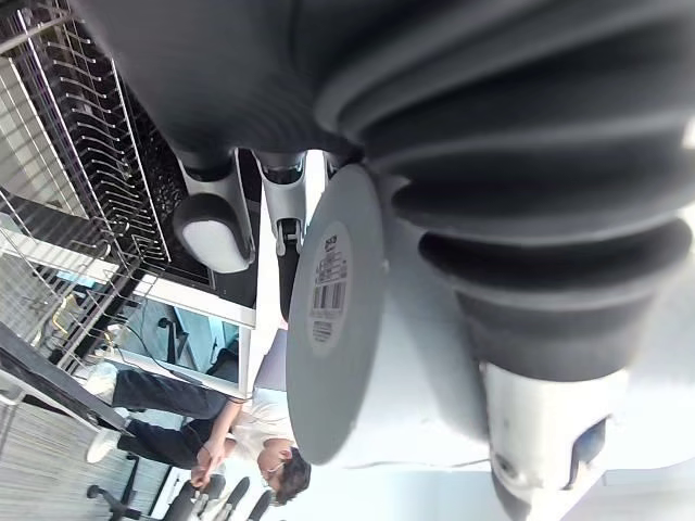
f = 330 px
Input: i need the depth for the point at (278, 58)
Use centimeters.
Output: ~6.1 cm.
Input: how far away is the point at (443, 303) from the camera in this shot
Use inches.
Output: ~2.9 in.
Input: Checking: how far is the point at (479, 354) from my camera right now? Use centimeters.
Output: ~7.1 cm.
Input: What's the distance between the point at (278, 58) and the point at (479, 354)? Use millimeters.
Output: ~71 mm.
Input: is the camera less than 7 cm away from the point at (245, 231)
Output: No.
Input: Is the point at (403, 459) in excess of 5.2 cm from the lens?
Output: Yes.
